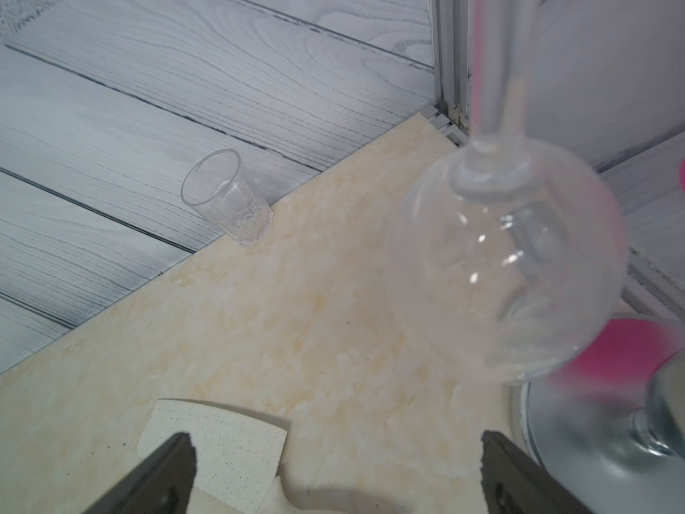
- Estimate how far from the lens the point at (293, 206) is.
- ~397mm
- From where the camera stands, is the point at (151, 449) or the point at (405, 129) closer?
- The point at (151, 449)
- Using depth, how far is the point at (235, 148) from the point at (652, 407)?
- ~423mm
- What's the spatial distance between the point at (151, 449) and the point at (293, 206)?
- ~300mm
- How far apart, point to point, are the point at (199, 124) and the point at (108, 170)?
- ~123mm
- Which is nearest the camera out of the point at (108, 170) and the point at (652, 407)?
- The point at (652, 407)
